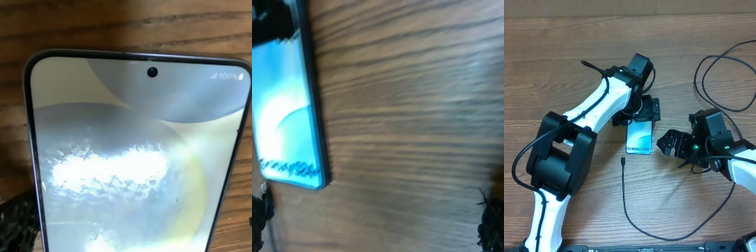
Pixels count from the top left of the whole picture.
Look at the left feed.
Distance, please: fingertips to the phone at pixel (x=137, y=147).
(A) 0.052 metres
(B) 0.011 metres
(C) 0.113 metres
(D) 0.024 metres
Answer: D
